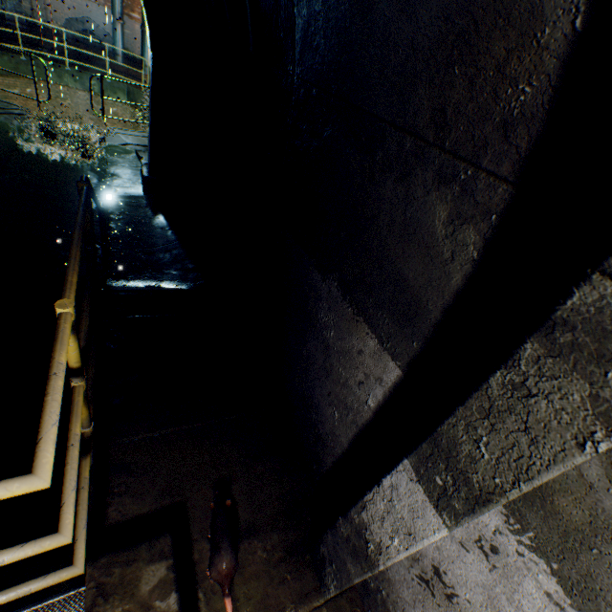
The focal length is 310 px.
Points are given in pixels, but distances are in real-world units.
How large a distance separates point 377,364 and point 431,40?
4.56 feet

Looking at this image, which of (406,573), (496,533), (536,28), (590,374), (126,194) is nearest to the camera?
(590,374)

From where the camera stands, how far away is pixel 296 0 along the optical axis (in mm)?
1842

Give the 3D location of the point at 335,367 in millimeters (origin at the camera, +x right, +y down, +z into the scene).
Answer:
(192, 405, 2012)

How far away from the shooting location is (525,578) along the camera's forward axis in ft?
3.47

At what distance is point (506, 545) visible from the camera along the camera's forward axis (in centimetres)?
111

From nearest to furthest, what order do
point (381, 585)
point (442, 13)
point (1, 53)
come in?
1. point (442, 13)
2. point (381, 585)
3. point (1, 53)

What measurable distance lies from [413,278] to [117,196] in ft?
22.3

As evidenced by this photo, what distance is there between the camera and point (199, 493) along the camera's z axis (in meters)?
2.00

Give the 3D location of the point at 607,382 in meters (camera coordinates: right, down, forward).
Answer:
(0.65, 0.16, 0.66)

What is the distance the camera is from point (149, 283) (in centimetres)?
449

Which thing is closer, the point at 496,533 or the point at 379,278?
the point at 496,533

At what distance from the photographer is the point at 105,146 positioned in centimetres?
795

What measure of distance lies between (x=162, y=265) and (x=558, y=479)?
510 centimetres

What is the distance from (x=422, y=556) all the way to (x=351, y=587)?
76cm

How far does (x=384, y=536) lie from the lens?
4.42ft

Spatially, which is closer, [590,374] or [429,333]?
[590,374]

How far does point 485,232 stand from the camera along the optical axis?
108cm

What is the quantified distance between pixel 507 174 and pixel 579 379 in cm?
65

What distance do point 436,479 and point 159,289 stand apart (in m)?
4.09

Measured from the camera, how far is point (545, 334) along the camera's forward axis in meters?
0.75

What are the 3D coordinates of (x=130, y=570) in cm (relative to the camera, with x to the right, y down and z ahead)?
(-94, 141, 163)

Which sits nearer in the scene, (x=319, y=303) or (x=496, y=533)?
(x=496, y=533)
